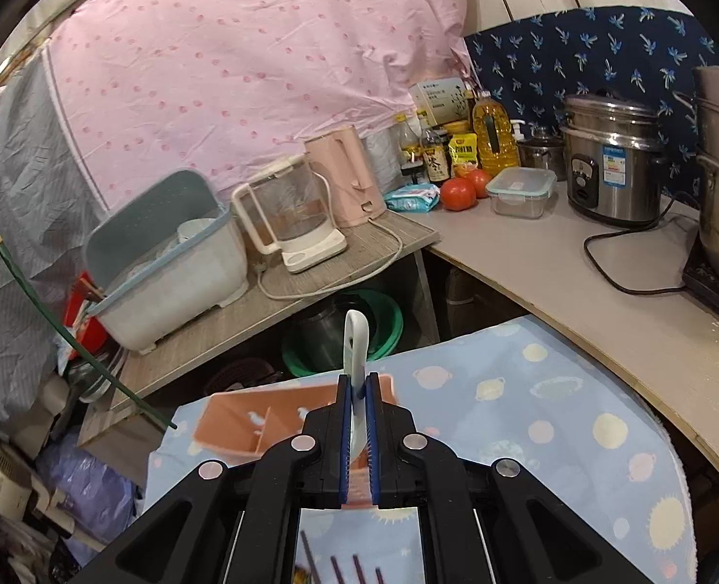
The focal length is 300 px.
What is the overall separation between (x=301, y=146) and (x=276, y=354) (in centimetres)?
59.3

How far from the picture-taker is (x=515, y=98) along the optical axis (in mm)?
763

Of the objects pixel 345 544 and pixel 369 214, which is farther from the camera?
pixel 369 214

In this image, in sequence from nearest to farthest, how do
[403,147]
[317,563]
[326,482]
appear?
[326,482] < [317,563] < [403,147]

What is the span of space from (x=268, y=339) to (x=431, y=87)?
38.41 inches

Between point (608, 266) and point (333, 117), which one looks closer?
point (608, 266)

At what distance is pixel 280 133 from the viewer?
28.62 inches

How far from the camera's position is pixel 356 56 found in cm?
70.0

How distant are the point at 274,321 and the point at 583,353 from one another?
501mm

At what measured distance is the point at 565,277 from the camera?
38.9 centimetres

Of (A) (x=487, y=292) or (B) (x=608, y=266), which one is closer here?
(B) (x=608, y=266)

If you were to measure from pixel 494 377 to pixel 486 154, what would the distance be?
24.17 inches

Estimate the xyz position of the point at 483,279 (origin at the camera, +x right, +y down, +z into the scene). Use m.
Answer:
(0.206, -0.022, 0.469)

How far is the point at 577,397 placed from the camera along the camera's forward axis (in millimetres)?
268

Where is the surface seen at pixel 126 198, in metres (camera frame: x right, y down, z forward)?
(-0.637, -0.270, 0.609)

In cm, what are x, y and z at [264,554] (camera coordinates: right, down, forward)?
(-1.8, 4.8, 3.7)

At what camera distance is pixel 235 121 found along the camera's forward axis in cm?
65.6

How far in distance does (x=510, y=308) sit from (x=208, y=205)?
68.8 cm

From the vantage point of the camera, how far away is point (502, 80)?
2.460ft

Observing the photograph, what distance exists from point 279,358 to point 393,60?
0.999m

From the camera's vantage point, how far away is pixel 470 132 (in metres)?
0.752

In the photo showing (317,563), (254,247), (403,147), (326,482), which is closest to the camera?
(326,482)

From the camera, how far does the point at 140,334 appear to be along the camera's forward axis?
535 millimetres
